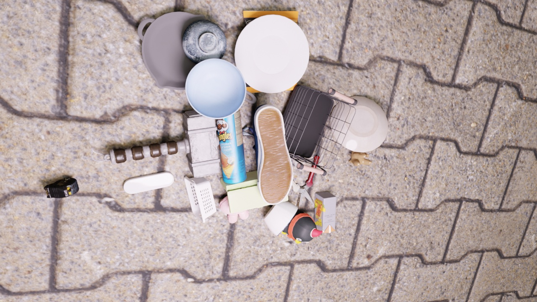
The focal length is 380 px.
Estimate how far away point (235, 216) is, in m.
1.159
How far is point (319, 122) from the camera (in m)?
1.078
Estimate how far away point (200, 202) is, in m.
1.089
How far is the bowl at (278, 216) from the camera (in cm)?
121.8
